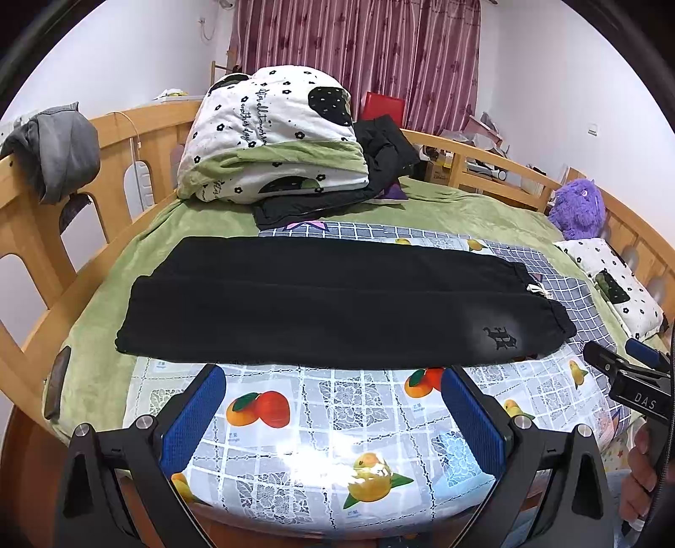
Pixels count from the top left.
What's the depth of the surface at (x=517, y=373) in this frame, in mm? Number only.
371
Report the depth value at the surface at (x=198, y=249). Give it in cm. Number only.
55.6
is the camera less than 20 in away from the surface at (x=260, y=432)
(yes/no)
yes
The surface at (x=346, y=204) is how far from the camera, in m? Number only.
0.756
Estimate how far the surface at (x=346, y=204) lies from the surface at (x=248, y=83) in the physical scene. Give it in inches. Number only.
21.6
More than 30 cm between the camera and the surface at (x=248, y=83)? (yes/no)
yes
